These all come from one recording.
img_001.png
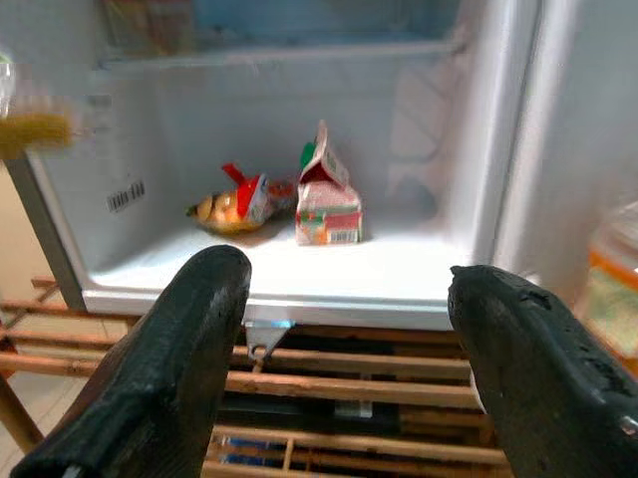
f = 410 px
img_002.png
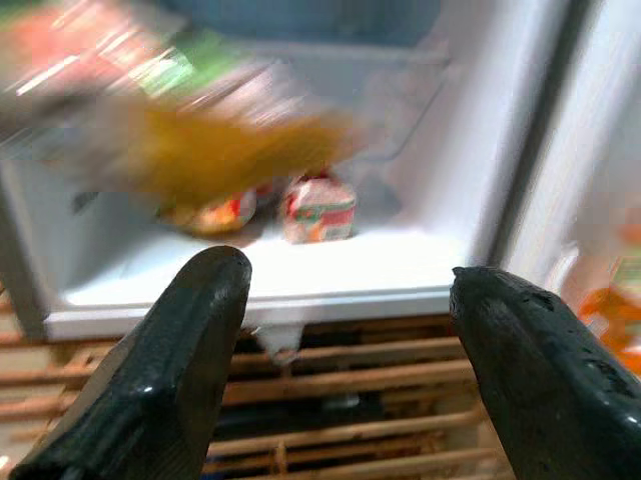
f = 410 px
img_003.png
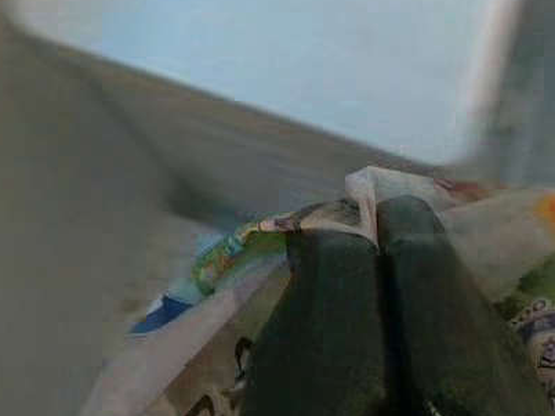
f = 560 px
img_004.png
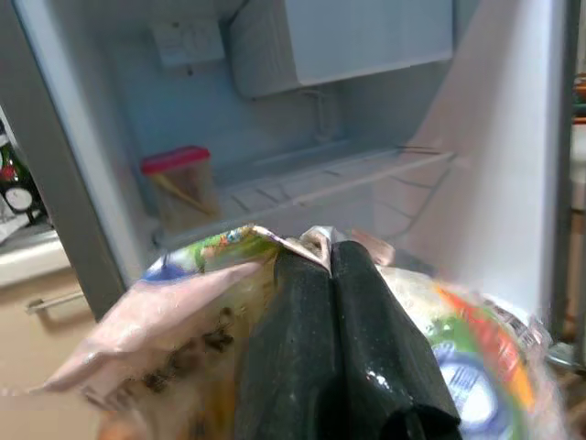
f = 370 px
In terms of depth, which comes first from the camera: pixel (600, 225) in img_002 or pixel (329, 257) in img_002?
Pixel (600, 225) in img_002.
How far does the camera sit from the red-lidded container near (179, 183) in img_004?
359 millimetres.
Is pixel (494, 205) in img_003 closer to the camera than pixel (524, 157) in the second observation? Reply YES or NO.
YES.
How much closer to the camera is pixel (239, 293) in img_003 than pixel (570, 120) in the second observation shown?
141 millimetres.
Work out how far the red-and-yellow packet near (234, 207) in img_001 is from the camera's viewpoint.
430 millimetres.
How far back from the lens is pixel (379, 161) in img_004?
497 millimetres.
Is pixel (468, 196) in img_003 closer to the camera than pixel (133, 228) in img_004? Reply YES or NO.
YES.
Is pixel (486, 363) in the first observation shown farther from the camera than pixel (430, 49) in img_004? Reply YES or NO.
NO.
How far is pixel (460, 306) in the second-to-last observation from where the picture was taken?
65 millimetres.
